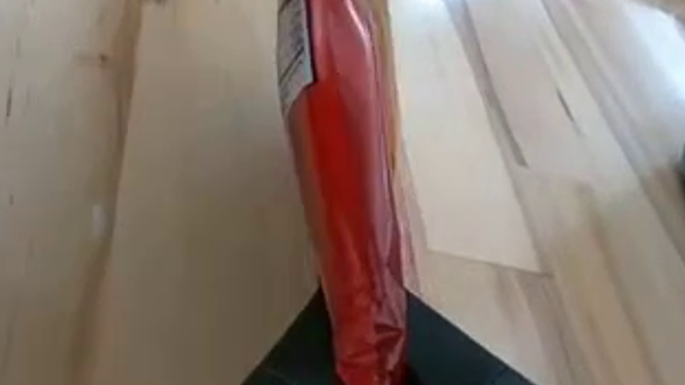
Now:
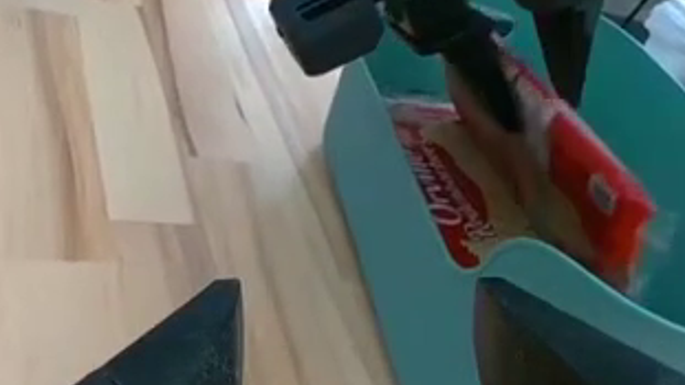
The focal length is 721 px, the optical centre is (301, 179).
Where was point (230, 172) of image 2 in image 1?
[568, 192]
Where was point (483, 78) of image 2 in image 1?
moved
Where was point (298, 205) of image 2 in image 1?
[663, 255]
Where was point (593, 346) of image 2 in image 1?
on the gripper
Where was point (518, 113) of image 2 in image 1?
moved
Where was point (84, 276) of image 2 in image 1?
hidden
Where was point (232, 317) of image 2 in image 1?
on the gripper
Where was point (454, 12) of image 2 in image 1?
out of view
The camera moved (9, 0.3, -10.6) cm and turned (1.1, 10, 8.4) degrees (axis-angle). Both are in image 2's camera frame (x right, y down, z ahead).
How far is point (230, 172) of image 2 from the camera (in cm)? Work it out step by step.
Same point in image 1: (568, 192)
Lens distortion: small
Corrected for the turn = (568, 192) rotated by (-1.1, -10, -8.4) degrees = (433, 177)
Shift in x = 433 - 230 = 203 px
Pixels from centre = 433 - 301 = 132 px
Depth = (focal length × move right - pixels from centre × move ahead) / shift = (721 × 9 - 132 × (-10.6)) / 203 = (6489 - (-1399.2)) / 203 = 7888.2 / 203 = 38.9 cm
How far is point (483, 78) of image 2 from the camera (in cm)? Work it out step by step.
Same point in image 1: it moved, so can't triangulate
Depth by eye ≈ 29.7 cm
